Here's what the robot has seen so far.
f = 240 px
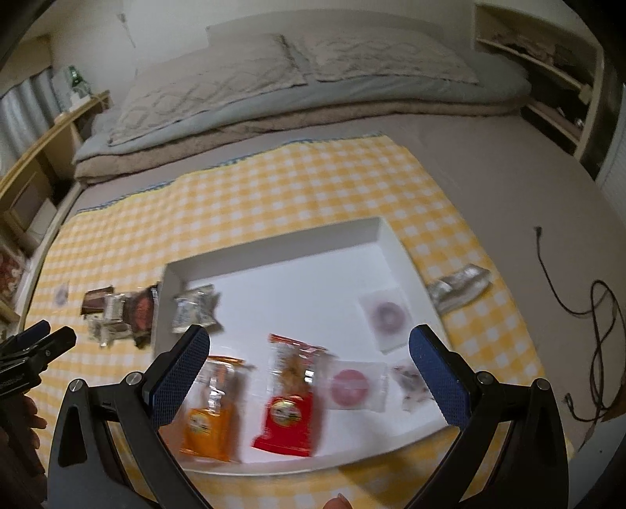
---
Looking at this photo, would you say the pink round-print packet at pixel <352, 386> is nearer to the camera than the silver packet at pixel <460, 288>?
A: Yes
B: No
A
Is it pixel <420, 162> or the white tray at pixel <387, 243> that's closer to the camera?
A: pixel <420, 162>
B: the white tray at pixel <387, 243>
B
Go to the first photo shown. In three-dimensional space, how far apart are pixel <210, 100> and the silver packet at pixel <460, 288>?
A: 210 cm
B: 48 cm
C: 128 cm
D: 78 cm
D
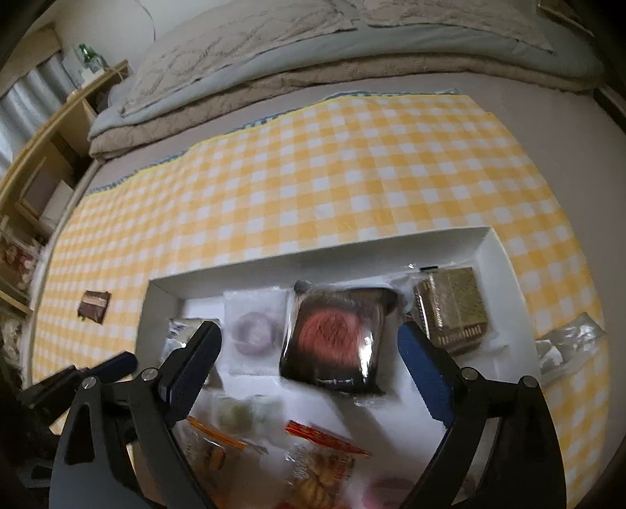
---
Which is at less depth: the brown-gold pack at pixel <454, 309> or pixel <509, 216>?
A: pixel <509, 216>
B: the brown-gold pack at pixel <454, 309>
B
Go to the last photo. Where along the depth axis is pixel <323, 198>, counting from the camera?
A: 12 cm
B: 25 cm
B
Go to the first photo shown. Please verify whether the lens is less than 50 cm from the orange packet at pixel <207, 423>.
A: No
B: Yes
B
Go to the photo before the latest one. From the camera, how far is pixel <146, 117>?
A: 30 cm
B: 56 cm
B
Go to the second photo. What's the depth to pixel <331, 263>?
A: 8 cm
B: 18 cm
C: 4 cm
B
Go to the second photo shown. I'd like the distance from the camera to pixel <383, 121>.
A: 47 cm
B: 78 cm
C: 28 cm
C
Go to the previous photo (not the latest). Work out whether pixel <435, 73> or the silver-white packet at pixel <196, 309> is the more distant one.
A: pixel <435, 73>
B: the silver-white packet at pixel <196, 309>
A
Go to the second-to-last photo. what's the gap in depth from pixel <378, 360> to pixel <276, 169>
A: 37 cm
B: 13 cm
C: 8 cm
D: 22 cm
D
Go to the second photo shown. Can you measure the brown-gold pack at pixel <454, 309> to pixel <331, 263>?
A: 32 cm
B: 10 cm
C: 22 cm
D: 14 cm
B
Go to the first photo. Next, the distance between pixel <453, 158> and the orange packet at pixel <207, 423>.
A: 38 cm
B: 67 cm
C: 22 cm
B
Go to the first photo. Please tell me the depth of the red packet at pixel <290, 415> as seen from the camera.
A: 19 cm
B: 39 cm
A
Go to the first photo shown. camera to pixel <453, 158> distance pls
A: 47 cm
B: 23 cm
A
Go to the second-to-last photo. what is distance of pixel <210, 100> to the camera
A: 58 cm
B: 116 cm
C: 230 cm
A
